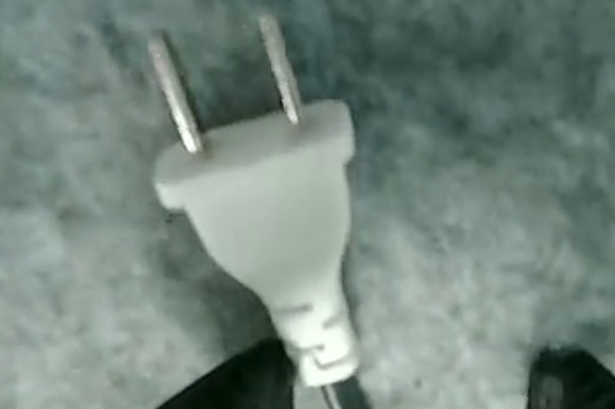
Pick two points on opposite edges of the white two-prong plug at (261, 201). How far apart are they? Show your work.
True size: about 2.2 cm
Edges: (166, 205), (348, 198)
Size in the image = sqrt((348 - 166)^2 + (205 - 198)^2) = 182 px
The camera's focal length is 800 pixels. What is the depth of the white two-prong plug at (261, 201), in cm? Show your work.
Depth = focal length * true size / size in the image = 800 * 2.2 / 182 = 9.7 cm
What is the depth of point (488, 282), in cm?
11.4
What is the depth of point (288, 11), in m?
0.099
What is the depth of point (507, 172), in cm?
10.8
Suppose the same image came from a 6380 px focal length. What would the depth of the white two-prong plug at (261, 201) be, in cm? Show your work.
Depth = focal length * true size / size in the image = 6380 * 2.2 / 182 = 77.1 cm
